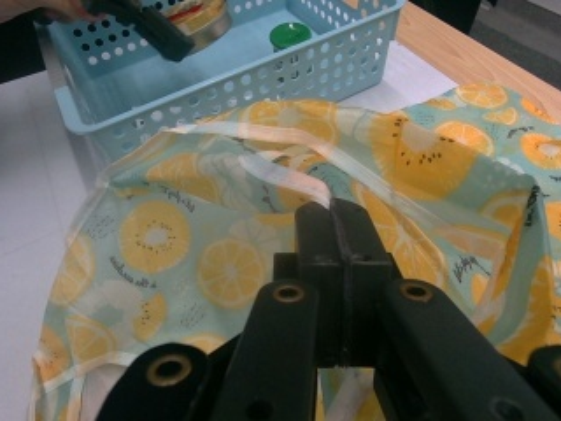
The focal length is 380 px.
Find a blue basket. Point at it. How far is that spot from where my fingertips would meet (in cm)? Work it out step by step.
Where the fingertips would meet: at (323, 232), depth ≈ 11.2 cm
Blue basket: at (130, 93), depth ≈ 41.0 cm
Forward = object depth - fingertip depth = 41.0 - 11.2 = 29.8 cm
Right of the fingertips ≈ -18.5 cm
Down from the fingertips ≈ -13.2 cm
Straight-line distance = √(forward² + right² + down²) = √(29.8² + (-18.5)² + (-13.2)²) = 37.5 cm
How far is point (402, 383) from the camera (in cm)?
6.9
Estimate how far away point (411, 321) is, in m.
0.065
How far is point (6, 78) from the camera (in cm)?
47.0
